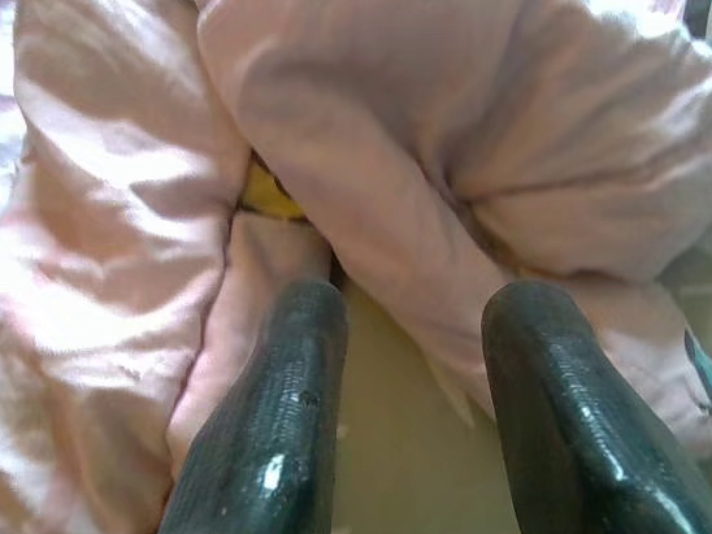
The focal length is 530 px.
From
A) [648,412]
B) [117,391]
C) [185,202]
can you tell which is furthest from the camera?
[185,202]

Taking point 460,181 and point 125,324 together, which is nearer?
point 125,324

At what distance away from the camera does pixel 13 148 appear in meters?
0.278

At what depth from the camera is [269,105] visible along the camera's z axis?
169mm

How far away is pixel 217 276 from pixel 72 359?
53 millimetres

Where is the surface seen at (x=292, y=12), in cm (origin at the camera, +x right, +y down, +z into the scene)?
(-1.9, -7.5, 15.5)

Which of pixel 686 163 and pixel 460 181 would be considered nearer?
pixel 686 163

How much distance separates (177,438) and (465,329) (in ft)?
0.336

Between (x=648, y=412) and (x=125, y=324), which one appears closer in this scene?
(x=648, y=412)

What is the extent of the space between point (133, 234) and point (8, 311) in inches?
2.09

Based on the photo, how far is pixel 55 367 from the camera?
0.170 m

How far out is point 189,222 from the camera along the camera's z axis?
0.188 metres

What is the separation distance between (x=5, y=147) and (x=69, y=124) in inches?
4.37

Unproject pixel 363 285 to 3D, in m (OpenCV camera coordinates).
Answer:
(0.003, 0.007, 0.192)

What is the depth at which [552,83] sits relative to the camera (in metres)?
0.163

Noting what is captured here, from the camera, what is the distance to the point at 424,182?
0.607ft

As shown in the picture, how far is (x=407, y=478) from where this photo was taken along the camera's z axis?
0.198 meters

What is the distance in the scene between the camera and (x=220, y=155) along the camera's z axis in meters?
0.194

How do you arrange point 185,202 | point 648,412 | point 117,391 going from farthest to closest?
point 185,202 → point 117,391 → point 648,412

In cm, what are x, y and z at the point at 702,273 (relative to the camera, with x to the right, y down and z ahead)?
(14.5, 0.3, 21.0)

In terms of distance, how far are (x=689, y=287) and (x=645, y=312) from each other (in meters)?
0.039

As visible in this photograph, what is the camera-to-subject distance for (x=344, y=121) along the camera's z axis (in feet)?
0.561

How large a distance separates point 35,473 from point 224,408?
149mm
